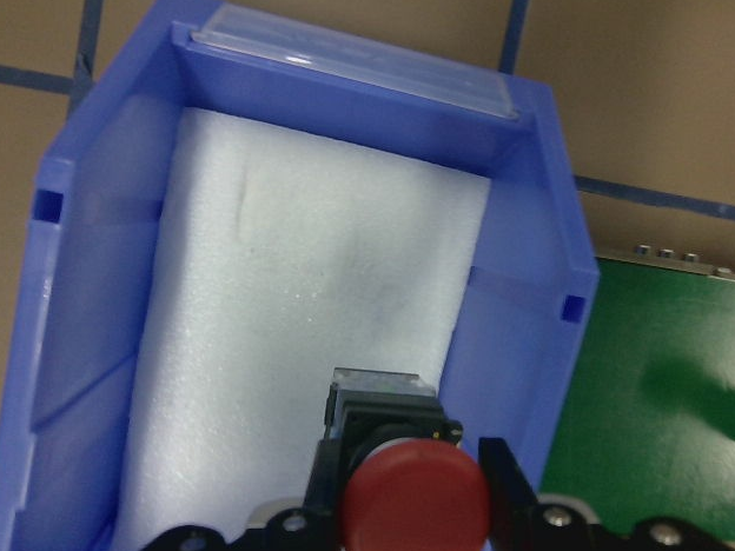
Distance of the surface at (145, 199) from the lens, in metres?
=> 0.270 metres.
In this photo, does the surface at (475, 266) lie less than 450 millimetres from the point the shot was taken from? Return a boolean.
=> True
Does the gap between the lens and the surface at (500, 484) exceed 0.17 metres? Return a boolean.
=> False
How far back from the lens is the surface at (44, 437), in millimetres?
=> 222 millimetres.
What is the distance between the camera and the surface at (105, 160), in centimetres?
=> 21.5 centimetres.
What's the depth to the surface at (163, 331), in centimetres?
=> 31.3 centimetres.
